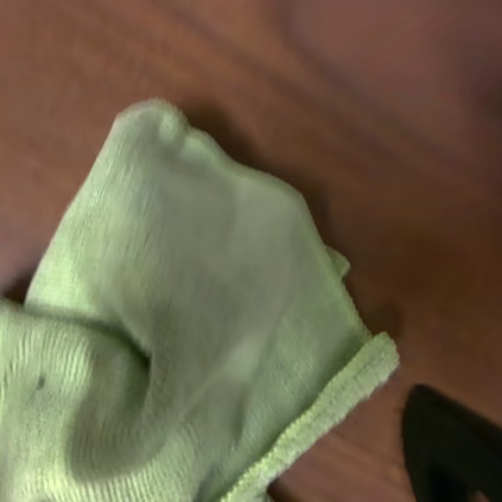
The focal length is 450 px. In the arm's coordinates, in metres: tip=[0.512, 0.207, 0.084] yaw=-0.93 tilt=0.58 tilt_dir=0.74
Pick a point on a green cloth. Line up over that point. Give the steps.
Green cloth: pixel (184, 354)
Where the gripper would land: (200, 367)
Error right in the picture ≈ -0.007 m
Error up in the picture ≈ 0.005 m
Picture right, in the arm's axes = (cos(yaw), sin(yaw)) = (cos(-0.93), sin(-0.93)) = (0.598, -0.802)
Picture up, in the arm's axes = (-sin(yaw), cos(yaw)) = (0.802, 0.598)
Move = error right × picture right + error up × picture up = -0.007 × (0.598, -0.802) + 0.005 × (0.802, 0.598) = (0.000, 0.009) m
Target = tip + move = (0.512, 0.207) + (0.000, 0.009) = (0.512, 0.216) m
Distance to move = √(0.000² + 0.009²) = 0.009 m
Lined up already (within 0.02 m)? 0.009 < 0.02, so yes
